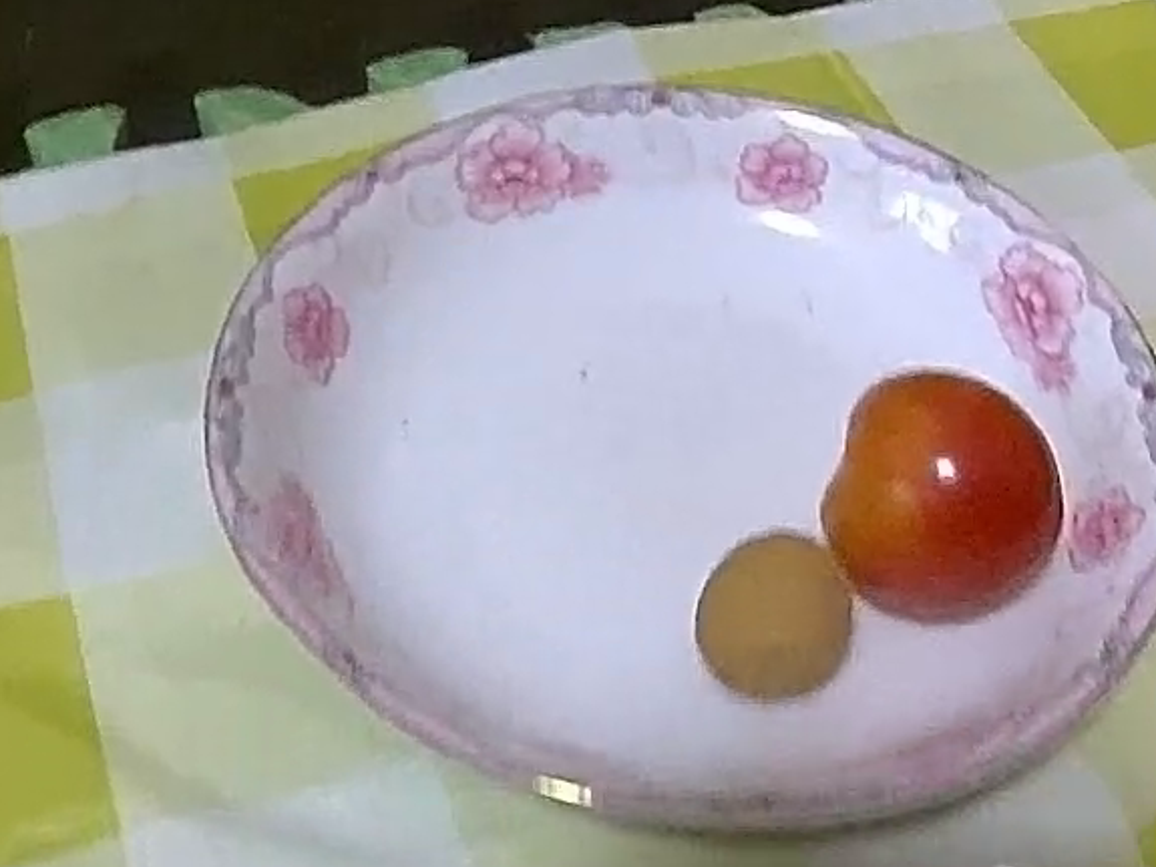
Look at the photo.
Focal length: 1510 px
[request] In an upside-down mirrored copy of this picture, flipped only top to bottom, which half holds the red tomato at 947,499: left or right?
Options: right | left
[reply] right
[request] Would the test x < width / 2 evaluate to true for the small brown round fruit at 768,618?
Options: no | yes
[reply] no
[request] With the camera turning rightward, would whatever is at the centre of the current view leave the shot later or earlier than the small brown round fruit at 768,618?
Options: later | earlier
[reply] earlier
